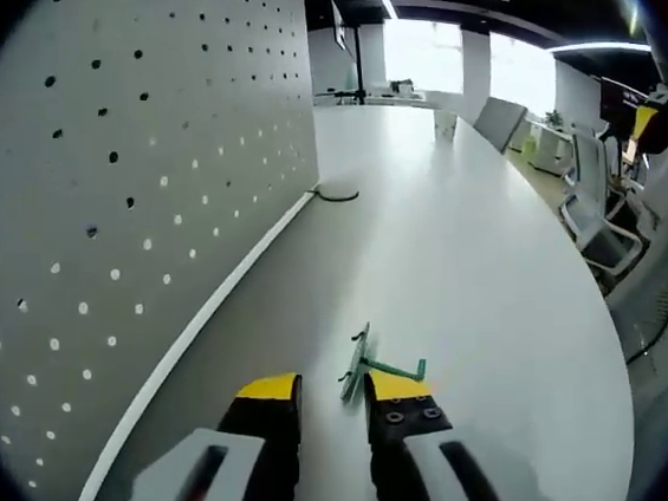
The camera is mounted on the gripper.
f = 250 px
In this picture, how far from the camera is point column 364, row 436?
Close to 0.097 m.
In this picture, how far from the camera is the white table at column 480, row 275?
Close to 0.180 m.
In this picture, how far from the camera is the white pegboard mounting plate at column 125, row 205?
Close to 0.090 m.
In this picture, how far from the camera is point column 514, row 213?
Close to 0.263 m.
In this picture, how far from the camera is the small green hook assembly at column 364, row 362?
Close to 0.124 m.
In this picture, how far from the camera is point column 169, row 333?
Close to 0.127 m.
